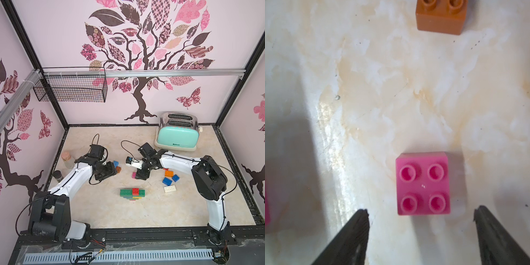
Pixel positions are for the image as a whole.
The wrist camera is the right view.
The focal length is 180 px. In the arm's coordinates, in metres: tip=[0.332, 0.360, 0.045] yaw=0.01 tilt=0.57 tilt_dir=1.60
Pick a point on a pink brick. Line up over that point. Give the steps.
Pink brick: pixel (422, 184)
Going straight down, the gripper lands at: (424, 210)
Offset right in the image ≈ -0.001 m
Offset up in the image ≈ 0.014 m
Image right, in the arm's axes = (cos(yaw), sin(yaw)) = (cos(0.01), sin(0.01)) = (1.000, 0.010)
Image up, in the arm's axes = (-sin(yaw), cos(yaw)) = (-0.010, 1.000)
Move = offset right * image right + offset up * image up = -0.001 * (1.000, 0.010) + 0.014 * (-0.010, 1.000) = (-0.001, 0.014) m
New position = tip + move = (0.332, 0.360) + (-0.001, 0.014) = (0.331, 0.374) m
Length of the move = sqrt((-0.001)^2 + 0.014^2) = 0.014 m
Lined up to begin with (within 0.02 m)? 0.014 < 0.02, so yes
